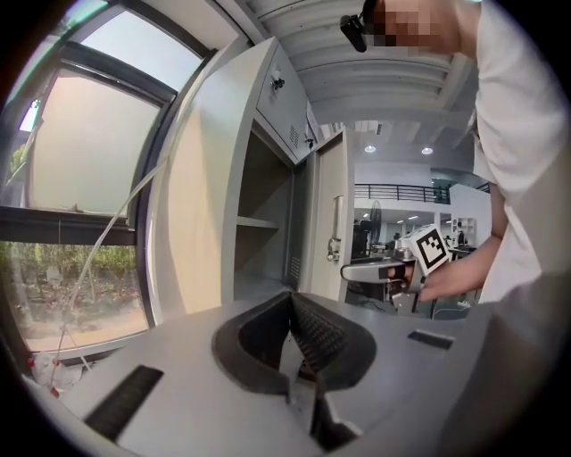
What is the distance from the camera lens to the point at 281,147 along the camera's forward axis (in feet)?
1.159

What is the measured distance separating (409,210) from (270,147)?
6.827 m

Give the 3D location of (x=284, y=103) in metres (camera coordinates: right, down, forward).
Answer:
(-0.012, -0.397, 0.340)

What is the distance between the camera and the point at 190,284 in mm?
247

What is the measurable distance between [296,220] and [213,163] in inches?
11.22

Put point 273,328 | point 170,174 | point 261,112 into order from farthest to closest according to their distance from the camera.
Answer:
1. point 170,174
2. point 261,112
3. point 273,328

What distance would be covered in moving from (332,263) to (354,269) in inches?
2.24

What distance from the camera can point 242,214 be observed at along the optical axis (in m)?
0.561

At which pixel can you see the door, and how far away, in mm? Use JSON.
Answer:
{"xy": [333, 224], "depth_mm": 275}

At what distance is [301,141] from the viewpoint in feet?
1.596

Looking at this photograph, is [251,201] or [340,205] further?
[251,201]

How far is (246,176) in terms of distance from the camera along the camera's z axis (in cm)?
55.7

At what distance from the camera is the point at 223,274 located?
0.677ft

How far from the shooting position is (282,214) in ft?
1.596

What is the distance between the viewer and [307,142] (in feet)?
1.815

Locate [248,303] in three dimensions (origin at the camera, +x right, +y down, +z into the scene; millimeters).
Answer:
(-26, 51, 81)

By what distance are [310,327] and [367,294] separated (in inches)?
9.08

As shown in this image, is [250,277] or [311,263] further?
[250,277]
